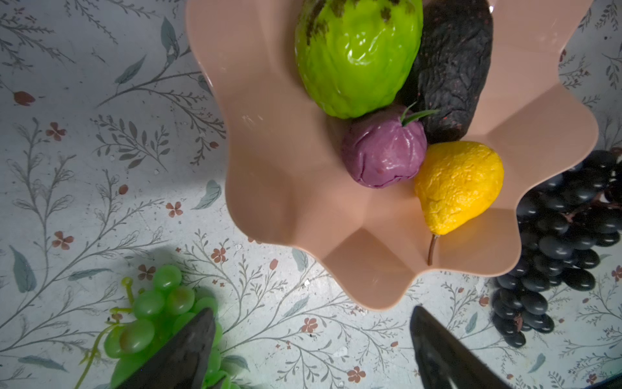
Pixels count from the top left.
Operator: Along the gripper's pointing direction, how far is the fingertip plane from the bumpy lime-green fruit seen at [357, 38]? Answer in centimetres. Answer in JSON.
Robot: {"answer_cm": 6.4}
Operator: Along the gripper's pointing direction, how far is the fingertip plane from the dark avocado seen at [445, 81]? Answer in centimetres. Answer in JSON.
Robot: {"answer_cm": 9.2}
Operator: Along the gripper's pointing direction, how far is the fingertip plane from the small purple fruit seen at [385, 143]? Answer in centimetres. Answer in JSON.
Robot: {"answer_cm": 7.2}
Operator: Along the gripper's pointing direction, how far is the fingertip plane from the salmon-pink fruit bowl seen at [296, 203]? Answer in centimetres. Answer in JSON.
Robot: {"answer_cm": 7.0}
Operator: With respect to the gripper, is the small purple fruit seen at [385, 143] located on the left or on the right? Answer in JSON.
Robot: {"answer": "right"}
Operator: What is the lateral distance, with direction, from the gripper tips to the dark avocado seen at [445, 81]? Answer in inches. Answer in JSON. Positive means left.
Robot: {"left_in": -3.4}
